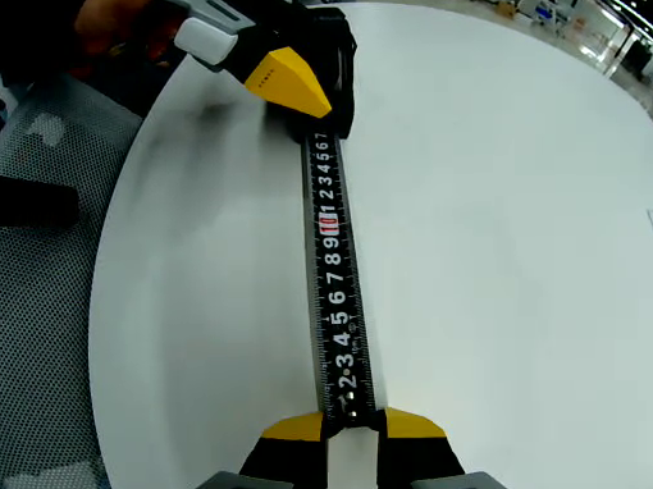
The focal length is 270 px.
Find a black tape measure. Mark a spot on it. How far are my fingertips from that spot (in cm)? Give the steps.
Where the fingertips would meet: at (362, 399), depth ≈ 12.5 cm
Black tape measure: at (338, 318), depth ≈ 11.9 cm
Ahead = object depth − fingertip depth = 11.9 − 12.5 = -0.6 cm
Right of the fingertips ≈ -1.1 cm
Down from the fingertips ≈ -4.3 cm
Total distance = √(ahead² + right² + down²) = √((-0.6)² + (-1.1)² + (-4.3)²) = 4.5 cm
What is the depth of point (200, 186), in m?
0.157
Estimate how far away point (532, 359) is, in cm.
13.1
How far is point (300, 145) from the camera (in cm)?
16.3
